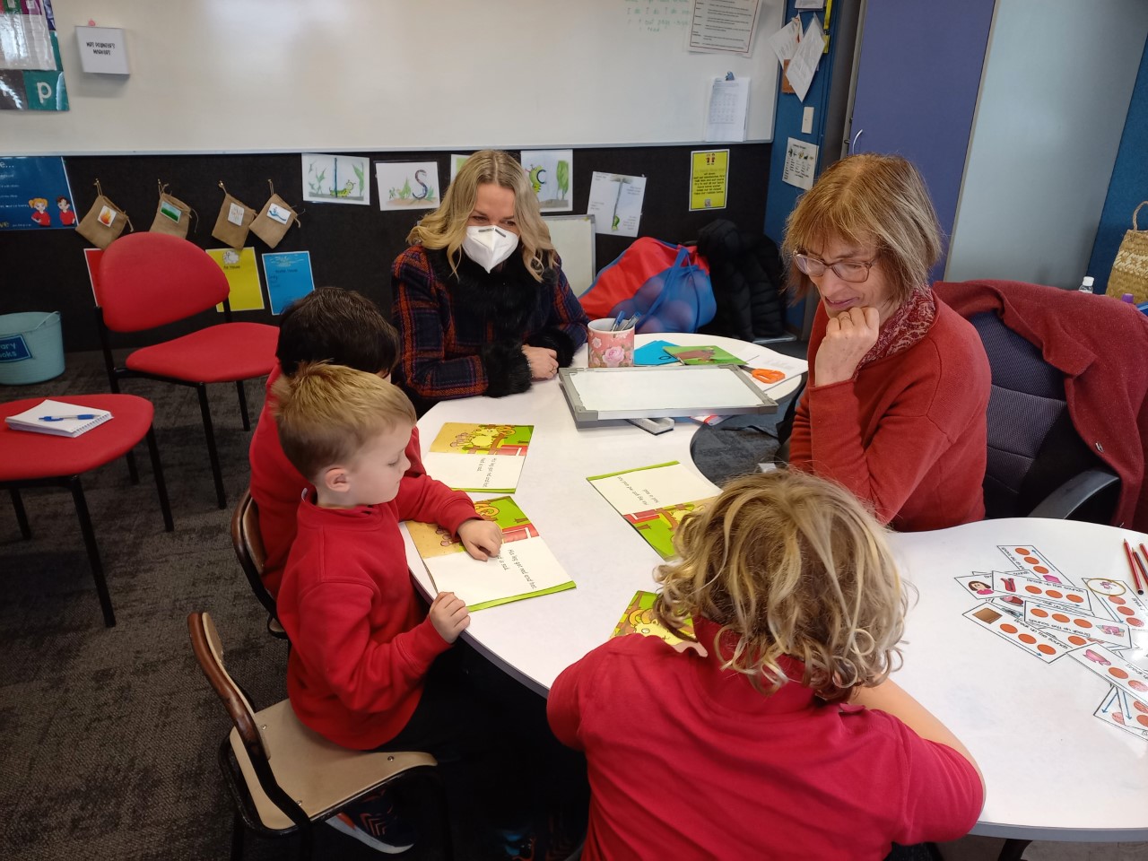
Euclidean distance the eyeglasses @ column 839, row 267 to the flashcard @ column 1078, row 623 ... 63 centimeters
